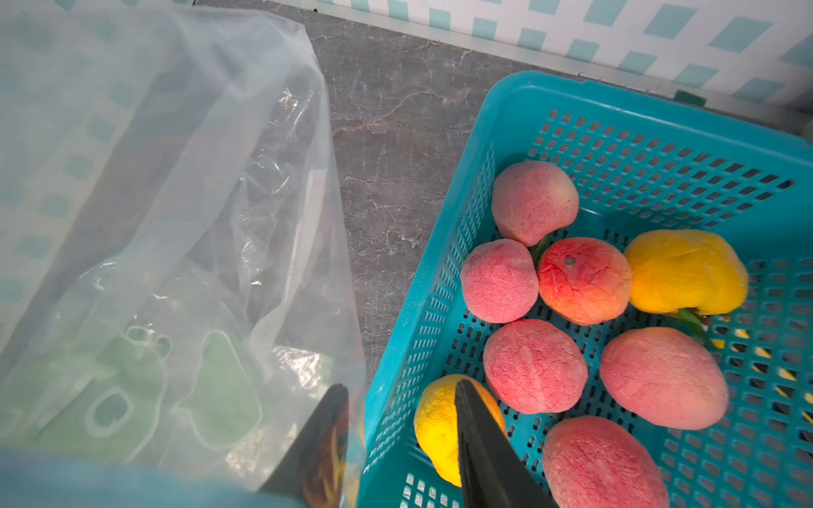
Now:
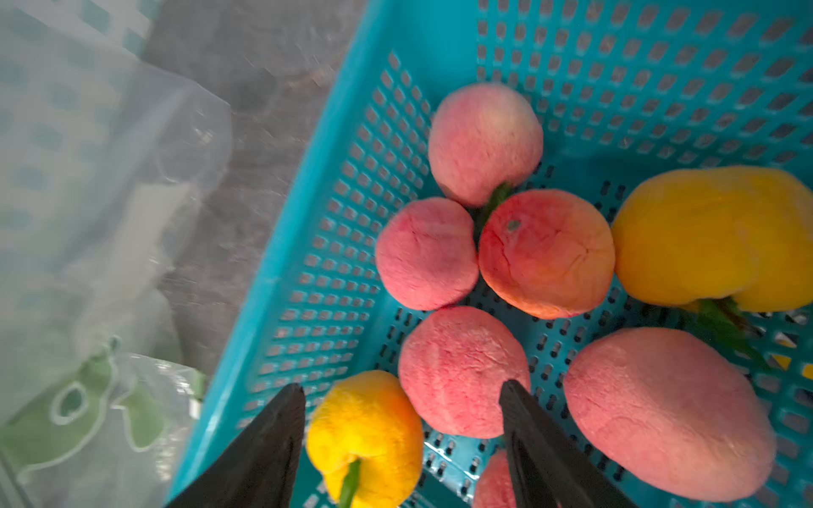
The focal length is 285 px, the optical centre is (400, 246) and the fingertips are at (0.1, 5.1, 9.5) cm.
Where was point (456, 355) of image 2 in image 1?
[546, 352]
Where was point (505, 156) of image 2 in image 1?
[563, 214]
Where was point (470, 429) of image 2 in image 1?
[557, 404]
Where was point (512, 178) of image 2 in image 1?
[560, 228]
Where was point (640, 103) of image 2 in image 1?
[637, 186]
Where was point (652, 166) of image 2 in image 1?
[636, 222]
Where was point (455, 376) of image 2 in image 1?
[548, 367]
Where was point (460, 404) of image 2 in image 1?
[552, 386]
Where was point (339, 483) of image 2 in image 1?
[453, 463]
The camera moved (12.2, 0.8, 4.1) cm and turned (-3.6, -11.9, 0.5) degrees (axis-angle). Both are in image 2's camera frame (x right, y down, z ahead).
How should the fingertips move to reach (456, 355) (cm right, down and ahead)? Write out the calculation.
In image 1: (546, 352)
Lens distortion: small
Corrected for the turn = (546, 352) rotated by (3.6, 11.9, -0.5) degrees = (627, 344)
Parallax in x = 627 - 456 = 171 px
Pixels from centre = 627 - 400 = 227 px
Depth = (focal length * move right - pixels from centre * move ahead) / parallax = (285 * 12.2 - 227 * 4.1) / 171 = (3477 - 930.7) / 171 = 2546.3 / 171 = 14.9 cm
Right of the camera ~ 3.0 cm
Down from the camera ~ 5.3 cm
Offset = (right, down, depth) - fingertips = (3.0, 5.3, 14.9) - (0.1, 5.1, 9.5) = (2.9, 0.2, 5.4) cm
Between the fingers? no
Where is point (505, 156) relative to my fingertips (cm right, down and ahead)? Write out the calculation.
In image 1: (563, 214)
Lens distortion: small
Corrected for the turn = (563, 214) rotated by (3.6, 11.9, -0.5) degrees = (656, 187)
Parallax in x = 656 - 505 = 151 px
Pixels from centre = 656 - 400 = 256 px
Depth = (focal length * move right - pixels from centre * move ahead) / parallax = (285 * 12.2 - 256 * 4.1) / 151 = (3477 - 1049.6) / 151 = 2427.4 / 151 = 16.1 cm
Right of the camera ~ 6.0 cm
Down from the camera ~ -4.7 cm
Offset = (right, down, depth) - fingertips = (6.0, -4.7, 16.1) - (0.1, 5.1, 9.5) = (5.9, -9.8, 6.6) cm
Between the fingers? no
